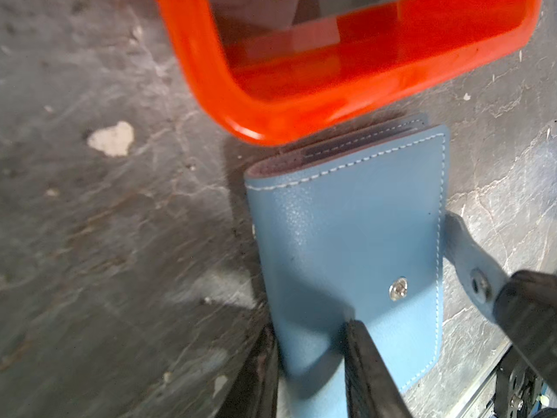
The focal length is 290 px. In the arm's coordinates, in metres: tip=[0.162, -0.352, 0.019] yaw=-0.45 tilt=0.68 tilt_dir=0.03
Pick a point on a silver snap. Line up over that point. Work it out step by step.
Silver snap: at (398, 287)
Going straight down, the gripper lands at: (311, 346)
Gap right in the picture ≈ 0.033 m
Gap up in the picture ≈ 0.013 m
Picture right, in the arm's axes = (cos(yaw), sin(yaw)) = (cos(-0.45), sin(-0.45)) = (0.900, -0.435)
Picture up, in the arm's axes = (-sin(yaw), cos(yaw)) = (0.435, 0.900)
Move = gap right · picture right + gap up · picture up = 0.033 · (0.900, -0.435) + 0.013 · (0.435, 0.900) = (0.035, -0.003) m
New position = tip + move = (0.162, -0.352) + (0.035, -0.003) = (0.197, -0.355) m
Distance to move = √(0.035² + (-0.003)²) = 0.035 m
Lined up to begin with (within 0.02 m)? 0.035 ≥ 0.02, so no
